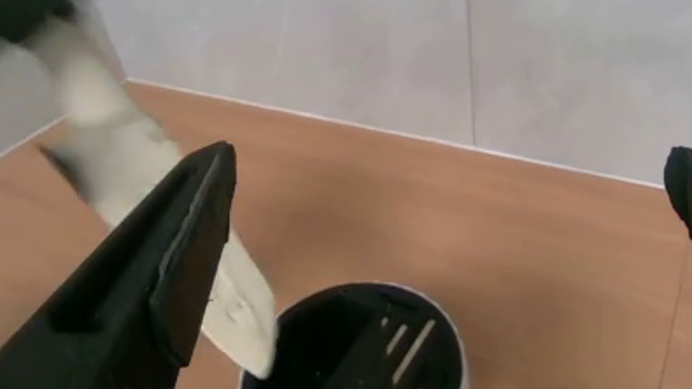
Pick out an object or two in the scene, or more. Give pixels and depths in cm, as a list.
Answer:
- holder (356,388): 36.8 cm

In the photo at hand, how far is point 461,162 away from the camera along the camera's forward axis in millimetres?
810

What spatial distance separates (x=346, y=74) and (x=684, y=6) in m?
0.466

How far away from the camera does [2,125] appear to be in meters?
1.046

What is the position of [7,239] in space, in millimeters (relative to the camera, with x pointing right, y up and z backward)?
(-510, -67, -942)

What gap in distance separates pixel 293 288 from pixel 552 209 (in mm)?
344

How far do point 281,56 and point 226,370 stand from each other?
1.613 feet

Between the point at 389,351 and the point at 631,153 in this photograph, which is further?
the point at 631,153

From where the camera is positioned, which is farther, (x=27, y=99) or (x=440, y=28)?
(x=27, y=99)

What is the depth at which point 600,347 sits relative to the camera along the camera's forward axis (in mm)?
588

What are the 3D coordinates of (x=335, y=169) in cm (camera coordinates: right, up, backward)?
(-1.3, 3.9, -87.2)

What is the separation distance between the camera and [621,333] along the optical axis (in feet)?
1.952

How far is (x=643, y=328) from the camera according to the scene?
59.3cm

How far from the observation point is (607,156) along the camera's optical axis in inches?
27.72

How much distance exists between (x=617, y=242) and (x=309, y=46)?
51.6 centimetres

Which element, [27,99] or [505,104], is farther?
[27,99]

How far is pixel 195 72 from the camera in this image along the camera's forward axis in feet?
3.467

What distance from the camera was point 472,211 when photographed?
2.503 feet
